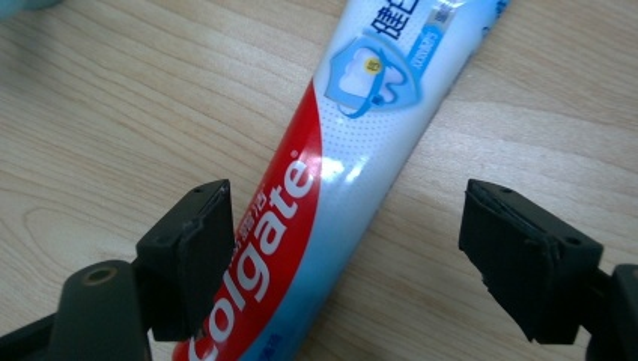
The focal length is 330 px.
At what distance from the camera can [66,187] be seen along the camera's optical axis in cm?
14.6

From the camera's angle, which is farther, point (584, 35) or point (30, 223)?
point (30, 223)

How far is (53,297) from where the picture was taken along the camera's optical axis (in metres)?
0.145

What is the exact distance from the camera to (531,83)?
12.5 cm

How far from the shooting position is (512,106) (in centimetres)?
12.6

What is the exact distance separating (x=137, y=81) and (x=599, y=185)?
0.631ft

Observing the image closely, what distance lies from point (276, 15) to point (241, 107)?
0.136 feet

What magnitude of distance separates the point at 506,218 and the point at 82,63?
17.8cm

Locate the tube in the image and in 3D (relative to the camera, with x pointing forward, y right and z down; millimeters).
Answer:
(339, 181), at (103, 7, 0)

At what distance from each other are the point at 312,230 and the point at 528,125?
94 millimetres

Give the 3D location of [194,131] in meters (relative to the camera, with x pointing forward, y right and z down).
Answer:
(0.140, -0.053, -0.021)

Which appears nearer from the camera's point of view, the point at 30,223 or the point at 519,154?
the point at 519,154

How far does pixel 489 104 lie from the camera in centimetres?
12.7

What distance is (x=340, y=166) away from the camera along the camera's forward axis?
103 mm

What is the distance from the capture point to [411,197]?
0.130 metres

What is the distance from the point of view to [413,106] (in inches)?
4.19

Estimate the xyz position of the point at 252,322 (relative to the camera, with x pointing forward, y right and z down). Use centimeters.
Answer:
(9.9, -2.0, 4.3)

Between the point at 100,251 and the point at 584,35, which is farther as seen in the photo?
the point at 100,251
